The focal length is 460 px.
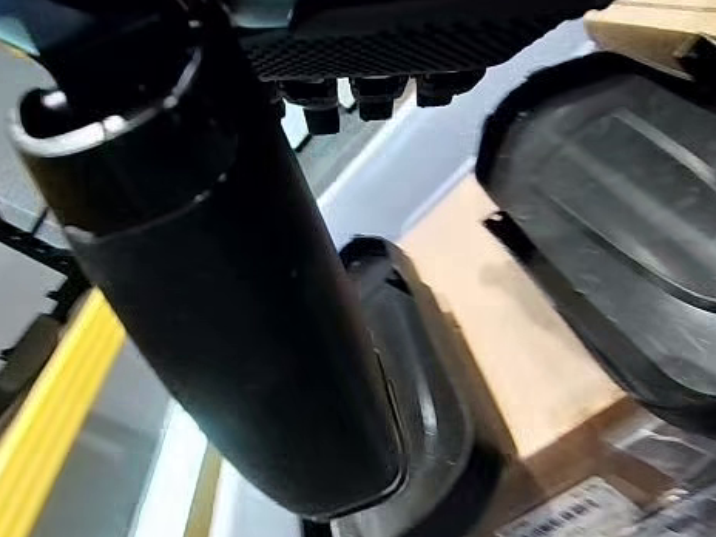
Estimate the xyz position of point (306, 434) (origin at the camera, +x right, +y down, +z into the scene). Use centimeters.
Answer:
(-0.9, 3.0, 8.5)

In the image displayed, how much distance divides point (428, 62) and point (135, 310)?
0.184ft

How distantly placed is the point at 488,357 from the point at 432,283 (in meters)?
0.093

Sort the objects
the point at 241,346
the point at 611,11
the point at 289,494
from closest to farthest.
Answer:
the point at 241,346 → the point at 289,494 → the point at 611,11

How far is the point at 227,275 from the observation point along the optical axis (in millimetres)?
64

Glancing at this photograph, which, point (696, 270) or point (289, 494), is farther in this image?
point (696, 270)

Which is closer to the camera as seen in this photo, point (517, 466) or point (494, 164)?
point (517, 466)

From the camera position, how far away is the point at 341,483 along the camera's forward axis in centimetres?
9.5

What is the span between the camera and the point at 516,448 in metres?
0.253

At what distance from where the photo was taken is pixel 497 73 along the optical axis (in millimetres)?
397

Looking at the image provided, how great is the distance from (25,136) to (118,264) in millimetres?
19

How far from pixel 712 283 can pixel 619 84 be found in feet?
0.563

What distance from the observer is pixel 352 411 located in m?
0.090

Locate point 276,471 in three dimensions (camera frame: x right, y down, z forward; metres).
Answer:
(-0.016, 0.038, 0.089)

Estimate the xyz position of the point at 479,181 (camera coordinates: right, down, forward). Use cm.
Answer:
(9.4, -6.9, 36.7)

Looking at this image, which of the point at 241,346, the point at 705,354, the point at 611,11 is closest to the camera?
the point at 241,346

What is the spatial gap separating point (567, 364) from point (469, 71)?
0.695 ft

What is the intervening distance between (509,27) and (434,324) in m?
0.260

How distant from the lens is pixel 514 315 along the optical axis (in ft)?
0.977

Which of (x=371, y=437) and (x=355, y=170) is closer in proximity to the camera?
(x=371, y=437)

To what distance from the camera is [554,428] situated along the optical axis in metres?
0.243

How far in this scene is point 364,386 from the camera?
91 mm

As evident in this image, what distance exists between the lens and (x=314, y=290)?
76mm
